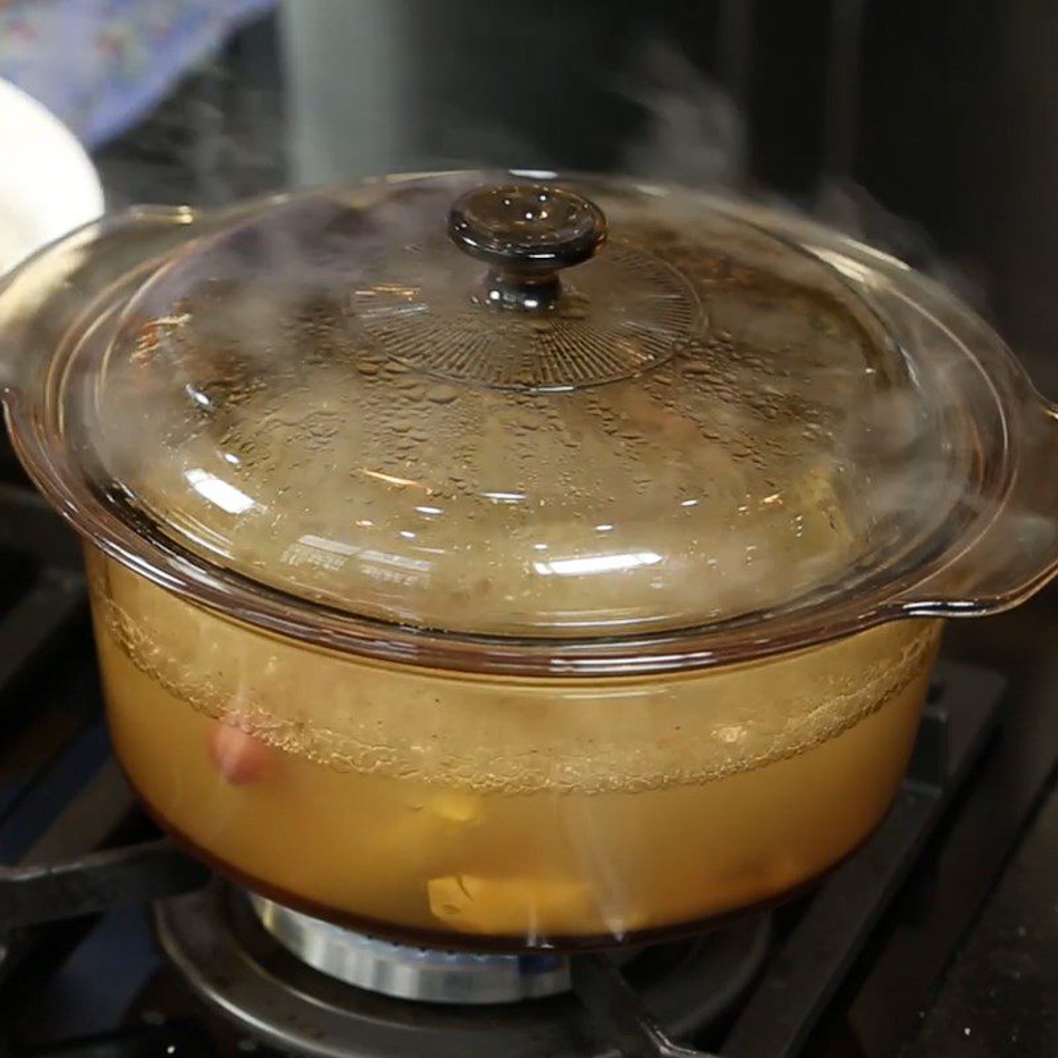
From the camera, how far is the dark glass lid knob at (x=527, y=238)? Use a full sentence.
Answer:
Measured from the camera, the dark glass lid knob at (x=527, y=238) is 0.679 m away.
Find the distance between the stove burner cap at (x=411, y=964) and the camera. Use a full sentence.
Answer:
The stove burner cap at (x=411, y=964) appears at a camera distance of 0.741 m.
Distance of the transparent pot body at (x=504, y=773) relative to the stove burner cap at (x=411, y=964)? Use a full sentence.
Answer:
The stove burner cap at (x=411, y=964) and the transparent pot body at (x=504, y=773) are 0.111 m apart.
